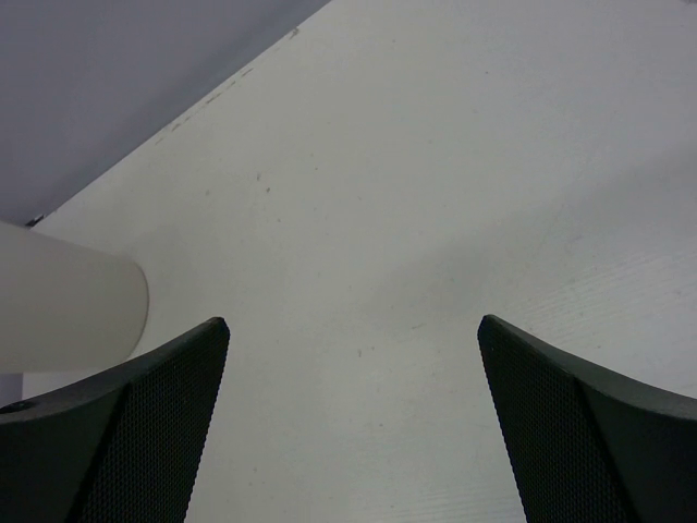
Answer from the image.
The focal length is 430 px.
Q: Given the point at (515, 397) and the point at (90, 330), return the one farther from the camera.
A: point at (90, 330)
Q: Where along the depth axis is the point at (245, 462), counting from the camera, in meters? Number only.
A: 0.448
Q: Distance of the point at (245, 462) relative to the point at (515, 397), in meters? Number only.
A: 0.406
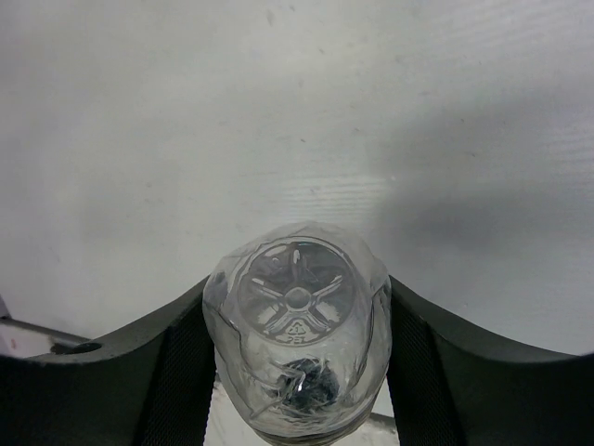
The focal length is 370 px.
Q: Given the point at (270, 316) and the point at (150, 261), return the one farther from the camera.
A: point at (150, 261)
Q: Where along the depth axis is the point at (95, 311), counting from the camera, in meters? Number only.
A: 0.439
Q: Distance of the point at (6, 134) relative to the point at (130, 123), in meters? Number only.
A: 0.219
